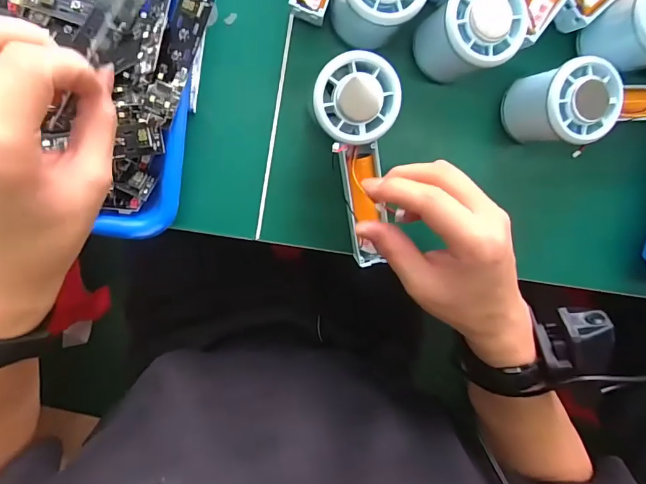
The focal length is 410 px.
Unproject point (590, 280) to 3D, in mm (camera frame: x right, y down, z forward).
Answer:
(310, 43, 495)

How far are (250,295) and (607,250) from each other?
406 mm

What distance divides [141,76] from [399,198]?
19.8 centimetres

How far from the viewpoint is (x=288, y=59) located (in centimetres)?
31.1

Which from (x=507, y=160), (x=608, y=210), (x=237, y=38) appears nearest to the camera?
(x=237, y=38)

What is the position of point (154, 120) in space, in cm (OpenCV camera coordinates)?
(-11.8, -8.5, 27.9)

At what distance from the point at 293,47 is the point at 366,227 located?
0.515 ft

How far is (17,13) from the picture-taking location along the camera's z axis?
265 mm

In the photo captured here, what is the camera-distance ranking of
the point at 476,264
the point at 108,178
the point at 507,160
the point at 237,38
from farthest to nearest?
the point at 507,160
the point at 237,38
the point at 476,264
the point at 108,178

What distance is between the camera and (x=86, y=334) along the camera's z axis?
1.064 meters

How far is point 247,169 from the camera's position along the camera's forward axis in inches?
12.86

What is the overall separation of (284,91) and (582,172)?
0.354m

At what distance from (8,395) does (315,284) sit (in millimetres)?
315

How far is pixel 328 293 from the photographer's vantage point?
1.631 ft

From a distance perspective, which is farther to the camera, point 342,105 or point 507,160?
point 507,160

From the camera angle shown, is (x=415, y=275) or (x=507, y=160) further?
(x=507, y=160)

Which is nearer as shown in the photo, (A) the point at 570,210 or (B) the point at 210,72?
(B) the point at 210,72

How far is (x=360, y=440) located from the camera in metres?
0.279

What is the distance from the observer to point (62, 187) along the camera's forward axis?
18.4cm

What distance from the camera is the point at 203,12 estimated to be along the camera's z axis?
261 millimetres

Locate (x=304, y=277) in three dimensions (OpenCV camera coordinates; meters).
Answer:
(-0.024, 0.042, 0.508)

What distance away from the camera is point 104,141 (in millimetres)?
204

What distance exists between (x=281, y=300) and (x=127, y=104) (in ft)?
0.987
